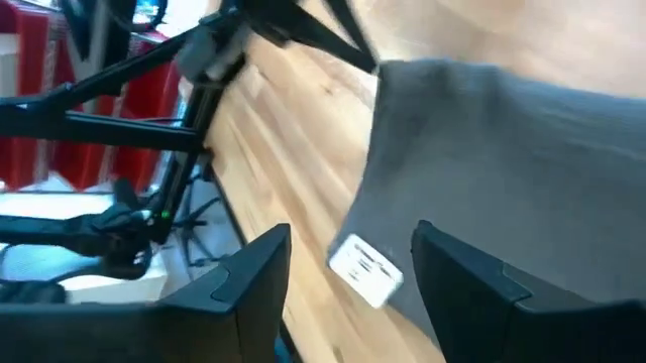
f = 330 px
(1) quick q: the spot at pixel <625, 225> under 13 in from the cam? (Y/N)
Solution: Y.
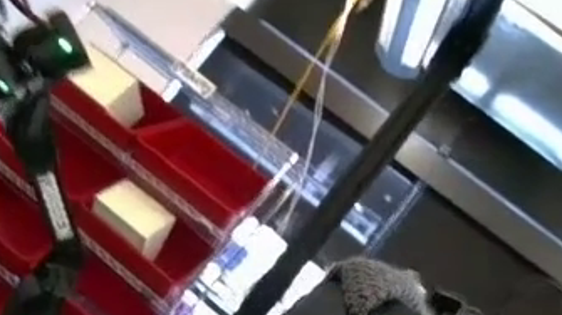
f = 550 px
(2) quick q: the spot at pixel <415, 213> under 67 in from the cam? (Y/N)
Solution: N.
